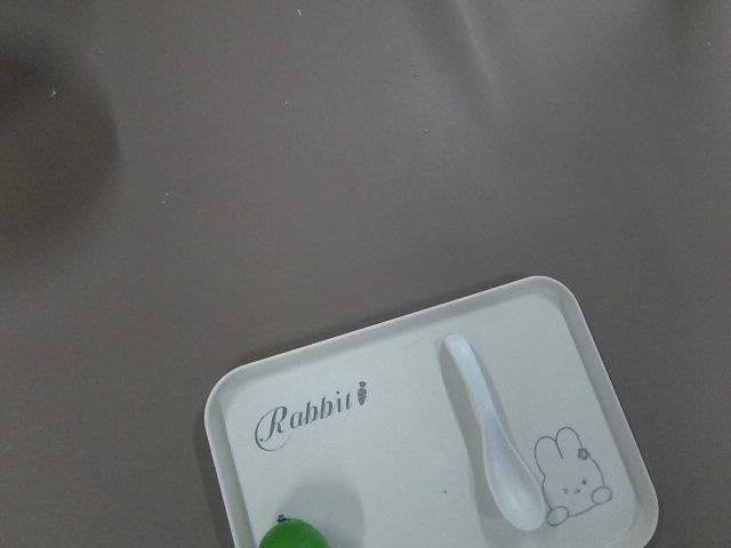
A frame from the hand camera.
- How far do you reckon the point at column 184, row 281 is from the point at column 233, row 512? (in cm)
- Approx. 16.6 cm
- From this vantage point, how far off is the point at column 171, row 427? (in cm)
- Approx. 36.7 cm
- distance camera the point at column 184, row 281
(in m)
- Approx. 0.396 m
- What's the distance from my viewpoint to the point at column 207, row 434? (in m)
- Approx. 0.370 m
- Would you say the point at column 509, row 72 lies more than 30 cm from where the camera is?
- Yes
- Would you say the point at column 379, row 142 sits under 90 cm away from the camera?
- Yes
